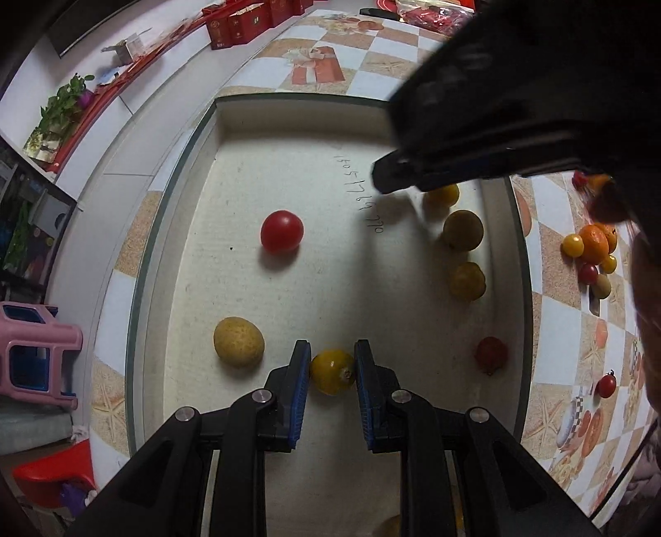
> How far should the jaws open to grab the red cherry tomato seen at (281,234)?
~2.2 cm.
